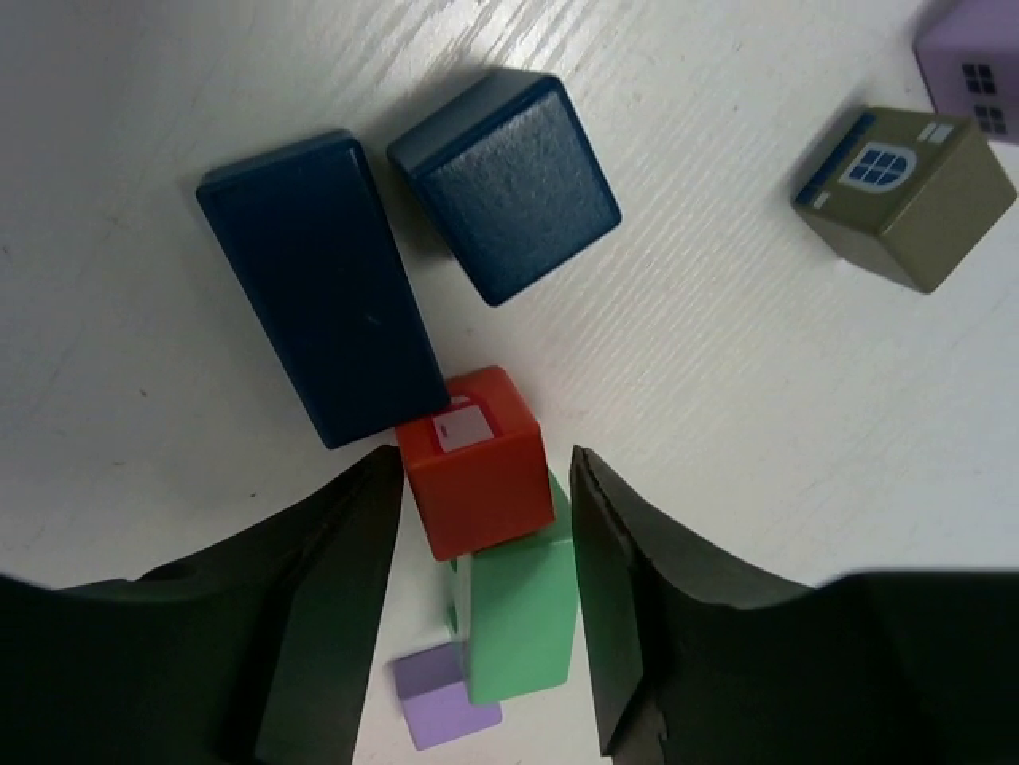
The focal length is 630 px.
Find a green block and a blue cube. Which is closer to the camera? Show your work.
Green block: at (515, 588), depth ≈ 15.4 cm
Blue cube: at (503, 174), depth ≈ 10.3 cm
Depths: 10.3 < 15.4
Closer to the camera: blue cube
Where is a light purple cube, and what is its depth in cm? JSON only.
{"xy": [440, 716], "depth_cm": 19.5}
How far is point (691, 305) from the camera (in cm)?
16.4
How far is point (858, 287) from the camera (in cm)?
18.0
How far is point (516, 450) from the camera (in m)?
0.130
